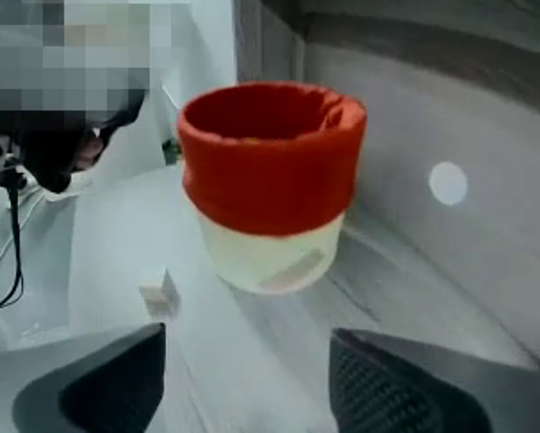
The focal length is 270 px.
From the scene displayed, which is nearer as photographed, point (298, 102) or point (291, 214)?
point (291, 214)

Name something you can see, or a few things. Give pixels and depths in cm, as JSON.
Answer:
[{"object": "small pale block", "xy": [157, 294], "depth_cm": 28.9}]

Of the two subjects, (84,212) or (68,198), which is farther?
(68,198)

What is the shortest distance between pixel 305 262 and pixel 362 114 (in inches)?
6.15

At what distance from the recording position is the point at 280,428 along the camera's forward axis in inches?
8.17

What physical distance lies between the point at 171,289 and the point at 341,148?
0.249 m

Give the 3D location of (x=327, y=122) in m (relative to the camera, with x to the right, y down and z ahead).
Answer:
(0.060, -0.098, 0.266)

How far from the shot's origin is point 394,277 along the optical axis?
1.083 feet

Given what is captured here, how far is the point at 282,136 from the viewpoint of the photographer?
1.130 feet

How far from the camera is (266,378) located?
0.242 meters

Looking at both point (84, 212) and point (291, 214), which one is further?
point (84, 212)

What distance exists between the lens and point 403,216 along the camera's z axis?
0.364 m

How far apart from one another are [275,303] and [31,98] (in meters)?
0.287

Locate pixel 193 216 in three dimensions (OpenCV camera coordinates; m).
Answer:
(-0.120, 0.001, 0.409)

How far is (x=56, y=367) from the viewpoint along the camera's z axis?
0.161 ft

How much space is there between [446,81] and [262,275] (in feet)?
0.939

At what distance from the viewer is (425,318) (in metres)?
0.285

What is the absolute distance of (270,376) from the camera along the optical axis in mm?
243
